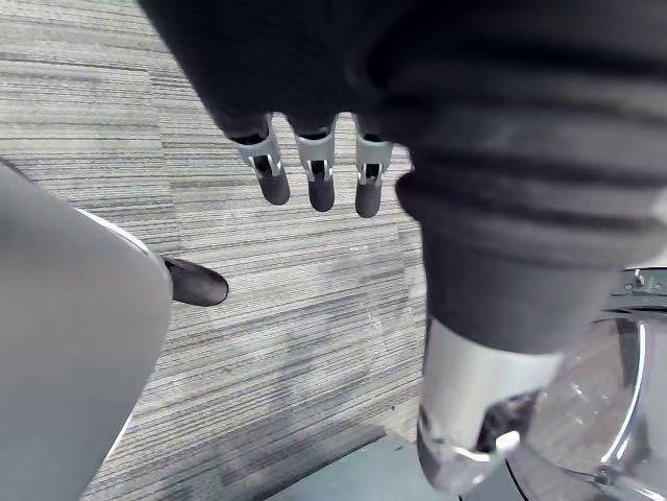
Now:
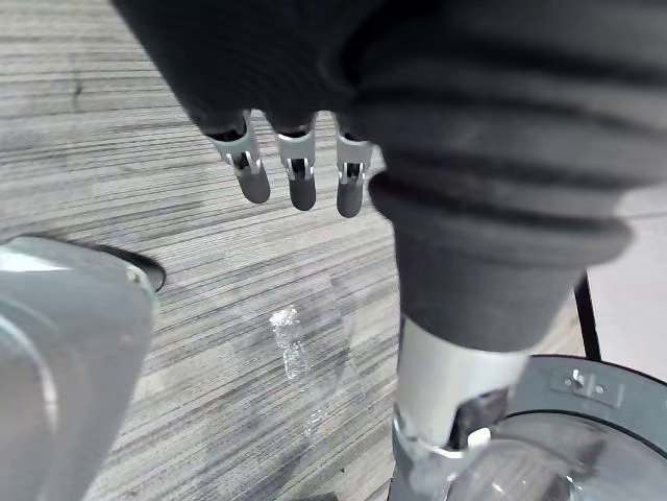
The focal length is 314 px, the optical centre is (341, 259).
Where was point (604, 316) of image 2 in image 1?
hidden
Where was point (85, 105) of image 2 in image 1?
hidden
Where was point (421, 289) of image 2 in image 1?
on the gripper
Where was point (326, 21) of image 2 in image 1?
on the gripper
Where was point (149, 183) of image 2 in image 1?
hidden
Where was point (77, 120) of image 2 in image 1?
hidden
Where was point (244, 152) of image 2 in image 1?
on the gripper
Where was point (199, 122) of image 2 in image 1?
on the gripper
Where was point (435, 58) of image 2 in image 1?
on the gripper
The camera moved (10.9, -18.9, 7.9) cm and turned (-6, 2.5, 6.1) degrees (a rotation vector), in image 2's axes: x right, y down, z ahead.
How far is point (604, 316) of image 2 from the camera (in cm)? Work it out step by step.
Same point in image 1: hidden, so can't triangulate
Depth by eye ≈ 107.6 cm
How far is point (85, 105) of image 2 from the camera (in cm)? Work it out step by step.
Same point in image 1: hidden, so can't triangulate
Depth by eye ≈ 44.1 cm
